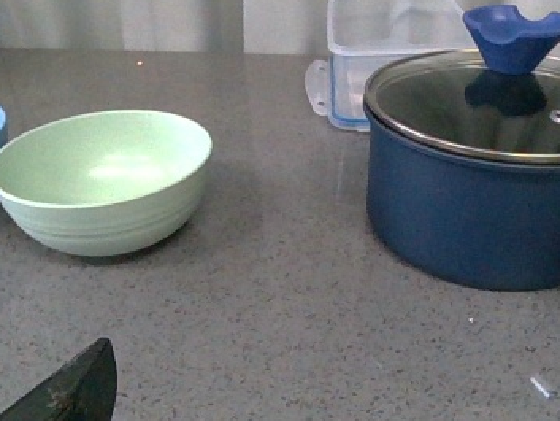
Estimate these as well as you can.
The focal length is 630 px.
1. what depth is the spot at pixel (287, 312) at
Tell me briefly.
Roughly 35.0 centimetres.
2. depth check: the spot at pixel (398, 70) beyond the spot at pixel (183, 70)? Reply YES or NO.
NO
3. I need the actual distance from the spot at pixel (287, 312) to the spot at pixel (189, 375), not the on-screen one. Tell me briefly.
I'd say 6.7 centimetres.
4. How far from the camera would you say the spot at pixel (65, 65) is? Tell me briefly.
I'd estimate 73.7 centimetres.
